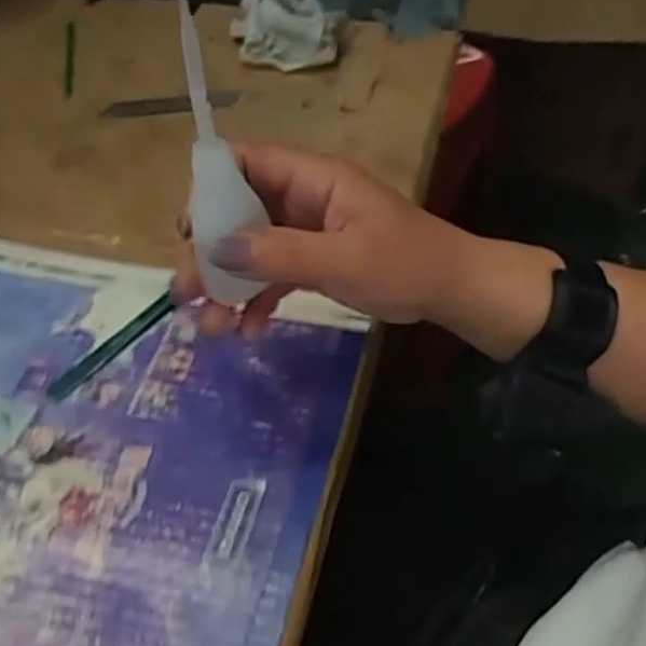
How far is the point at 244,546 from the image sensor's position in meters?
0.33

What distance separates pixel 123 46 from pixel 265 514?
41.9cm

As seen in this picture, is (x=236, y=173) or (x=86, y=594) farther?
(x=86, y=594)

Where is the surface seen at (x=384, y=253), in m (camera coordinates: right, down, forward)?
(0.025, -0.028, 0.297)

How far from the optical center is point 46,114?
55.2 cm

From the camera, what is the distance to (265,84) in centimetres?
56.3

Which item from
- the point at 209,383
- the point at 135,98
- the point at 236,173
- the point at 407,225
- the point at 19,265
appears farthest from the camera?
the point at 135,98

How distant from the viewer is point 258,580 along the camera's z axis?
0.32 metres

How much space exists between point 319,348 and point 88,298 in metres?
0.14

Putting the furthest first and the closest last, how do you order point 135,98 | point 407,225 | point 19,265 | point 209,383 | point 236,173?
point 135,98 → point 19,265 → point 209,383 → point 407,225 → point 236,173

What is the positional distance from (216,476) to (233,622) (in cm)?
7.0

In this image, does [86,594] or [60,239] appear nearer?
[86,594]

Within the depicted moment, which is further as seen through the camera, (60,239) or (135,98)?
(135,98)

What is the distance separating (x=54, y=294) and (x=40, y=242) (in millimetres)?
49

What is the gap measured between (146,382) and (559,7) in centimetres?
119.9

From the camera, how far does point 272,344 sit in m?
0.39

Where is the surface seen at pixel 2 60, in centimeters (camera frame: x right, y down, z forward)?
(-25.3, -20.7, 61.1)

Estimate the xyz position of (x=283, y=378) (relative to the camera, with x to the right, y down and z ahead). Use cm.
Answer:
(-2.0, 2.9, 38.2)

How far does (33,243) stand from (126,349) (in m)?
0.11

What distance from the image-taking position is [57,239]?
1.487ft

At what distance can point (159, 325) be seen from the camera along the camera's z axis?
1.328ft

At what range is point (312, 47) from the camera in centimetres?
55.6

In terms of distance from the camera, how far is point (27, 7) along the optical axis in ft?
2.13
